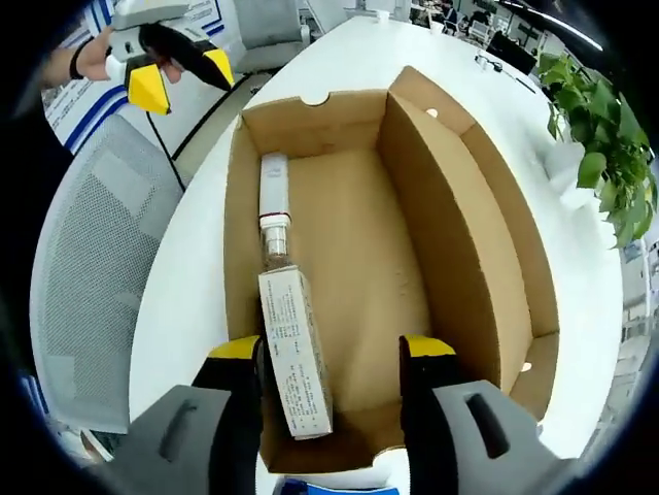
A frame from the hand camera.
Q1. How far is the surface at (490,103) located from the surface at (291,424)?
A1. About 65.3 centimeters.

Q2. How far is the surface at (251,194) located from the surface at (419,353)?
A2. About 18.0 centimeters.

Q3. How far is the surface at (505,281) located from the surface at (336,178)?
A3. About 19.8 centimeters.

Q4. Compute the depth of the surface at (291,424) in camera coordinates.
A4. Around 8.9 centimeters.

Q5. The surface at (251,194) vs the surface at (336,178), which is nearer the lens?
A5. the surface at (251,194)

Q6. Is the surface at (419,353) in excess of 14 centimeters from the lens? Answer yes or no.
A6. no

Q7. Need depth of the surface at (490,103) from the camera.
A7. Depth: 33.7 centimeters.

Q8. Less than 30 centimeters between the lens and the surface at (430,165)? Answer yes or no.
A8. yes

